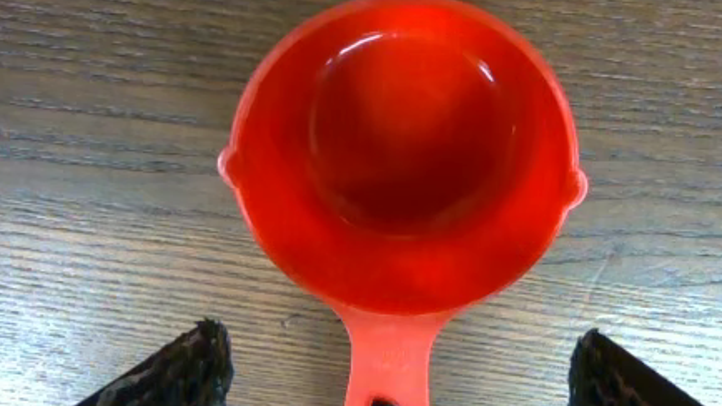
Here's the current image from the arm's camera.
- From where this photo was taken, how far away is the spot at pixel column 614, row 335? Use centimeters. Roughly is fine.
- It's roughly 13 cm from the lens.
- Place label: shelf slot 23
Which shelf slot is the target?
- Slot 23
- Tell me the distance from the camera to the red-orange plastic scoop at pixel column 401, row 153. Use centimeters. Roughly is fine.
- Somewhere near 12 cm.
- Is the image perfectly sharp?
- No, slightly soft
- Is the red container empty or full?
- Empty
- Nearer to camera: the spot at pixel column 448, row 112, or the spot at pixel column 523, row 383?
- The spot at pixel column 448, row 112 sits closer.
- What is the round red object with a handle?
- It looks like a toy saucepan or scoop with two small pouring spouts.
